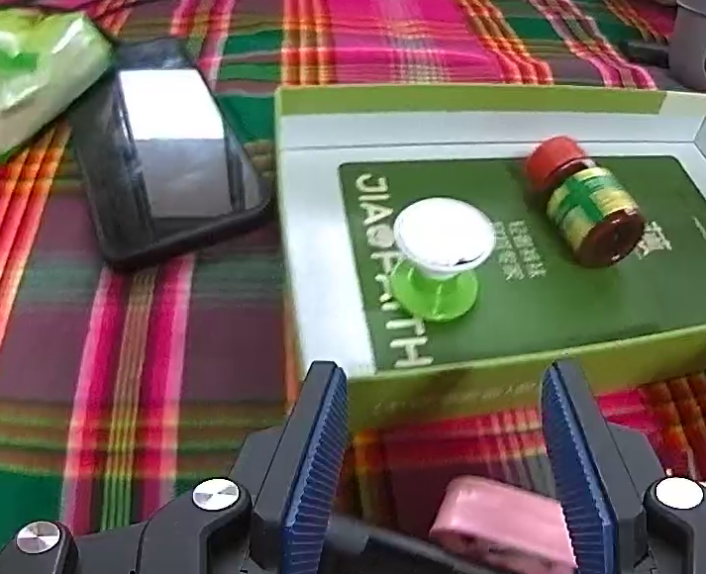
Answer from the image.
Report the depth difference of the spot at pixel [91, 515] with respect to the spot at pixel [178, 543].
1: 9.8 centimeters
2: 5.2 centimeters
3: 18.2 centimeters
1
Is the spot at pixel [374, 6] or is the spot at pixel [464, 254] the farther one from the camera?
1: the spot at pixel [464, 254]
2: the spot at pixel [374, 6]
2
i need the depth for the spot at pixel [80, 286]
1: 78.6 centimeters
2: 42.1 centimeters
3: 22.6 centimeters
3
the depth at the spot at pixel [296, 212]?
1: 25.5 centimeters
2: 13.9 centimeters
1
What's the distance to the spot at pixel [27, 198] from the camera position?
1: 25.4 centimeters
2: 43.9 centimeters
3: 76.0 centimeters
4: 14.7 centimeters
1
